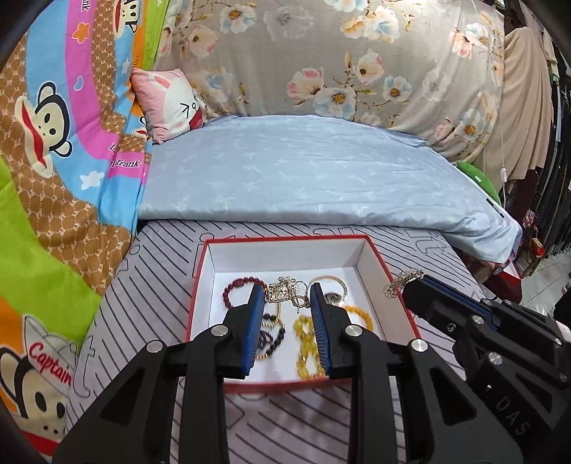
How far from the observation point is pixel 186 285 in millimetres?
290

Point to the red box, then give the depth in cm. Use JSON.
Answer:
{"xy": [376, 280], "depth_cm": 27.9}

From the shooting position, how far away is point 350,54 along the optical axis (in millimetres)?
748

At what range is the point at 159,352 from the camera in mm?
61

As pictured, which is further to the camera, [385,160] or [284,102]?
[284,102]

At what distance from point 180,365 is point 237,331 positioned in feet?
0.090

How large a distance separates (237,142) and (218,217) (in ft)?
1.375

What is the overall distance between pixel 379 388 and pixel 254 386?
5.53 inches

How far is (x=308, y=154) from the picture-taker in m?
0.644

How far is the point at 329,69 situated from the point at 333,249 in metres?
0.954

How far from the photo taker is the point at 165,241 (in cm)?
35.7

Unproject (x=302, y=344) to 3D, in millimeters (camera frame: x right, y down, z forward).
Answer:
(20, 133, 233)

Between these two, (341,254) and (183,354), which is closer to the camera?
(183,354)

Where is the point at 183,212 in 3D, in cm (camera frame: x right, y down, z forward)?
(-19.3, -3.7, 38.5)

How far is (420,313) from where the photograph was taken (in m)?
0.097

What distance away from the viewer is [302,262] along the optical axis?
1.052 feet

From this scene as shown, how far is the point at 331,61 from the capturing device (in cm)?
78.6
